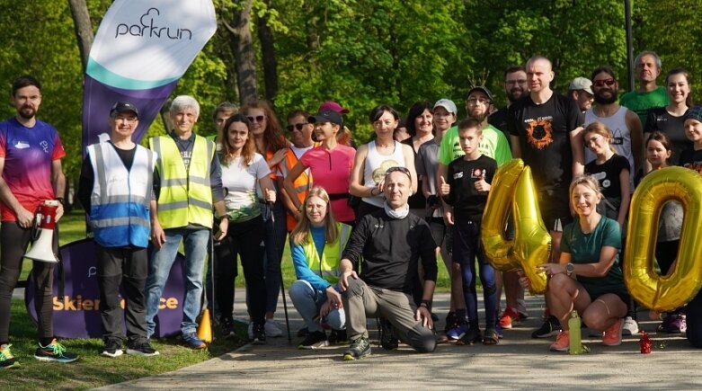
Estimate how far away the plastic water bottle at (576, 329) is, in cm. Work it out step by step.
Edge pixels: (574, 310), (576, 354)
Physical span ~ 33.3 cm
Apparent span = sqrt((576 - 574)**2 + (354 - 310)**2) = 44 px
Focal length ~ 1060 px
Distance = focal length * physical span / apparent span = 1060 * 33.3 / 44 = 802.2 cm
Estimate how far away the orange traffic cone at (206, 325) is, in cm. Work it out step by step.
Edge pixels: (205, 308), (208, 343)
Physical span ~ 30.3 cm
Apparent span = sqrt((208 - 205)**2 + (343 - 308)**2) = 35 px
Distance = focal length * physical span / apparent span = 1060 * 30.3 / 35 = 917.7 cm
